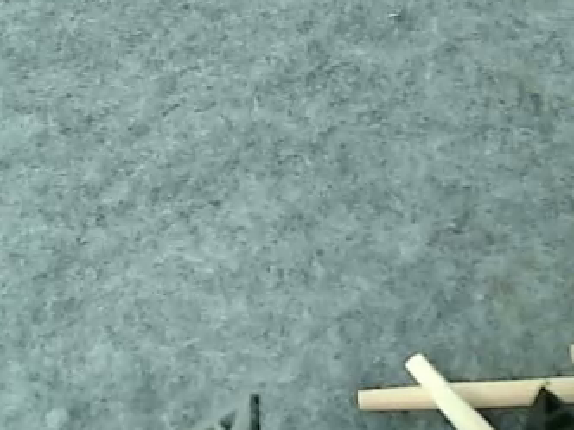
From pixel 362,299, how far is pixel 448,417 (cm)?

3.0 centimeters.

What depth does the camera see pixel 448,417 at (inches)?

5.8 inches.

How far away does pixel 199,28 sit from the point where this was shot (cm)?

19.7 centimeters.

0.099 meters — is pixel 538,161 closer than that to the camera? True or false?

False.

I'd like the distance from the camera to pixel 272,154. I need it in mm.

180 millimeters.

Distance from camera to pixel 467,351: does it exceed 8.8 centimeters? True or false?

True.

